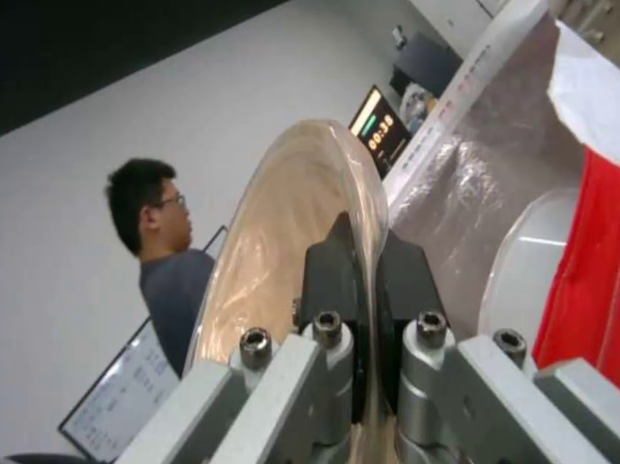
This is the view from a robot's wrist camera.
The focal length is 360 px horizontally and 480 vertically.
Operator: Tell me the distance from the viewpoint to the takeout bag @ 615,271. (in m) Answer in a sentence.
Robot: The takeout bag @ 615,271 appears at a camera distance of 0.13m.
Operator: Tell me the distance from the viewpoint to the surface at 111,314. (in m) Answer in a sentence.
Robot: The surface at 111,314 appears at a camera distance of 2.43m.
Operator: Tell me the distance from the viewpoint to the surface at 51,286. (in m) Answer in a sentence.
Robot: The surface at 51,286 appears at a camera distance of 2.36m.
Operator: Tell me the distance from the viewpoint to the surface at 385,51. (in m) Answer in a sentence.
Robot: The surface at 385,51 appears at a camera distance of 5.27m.
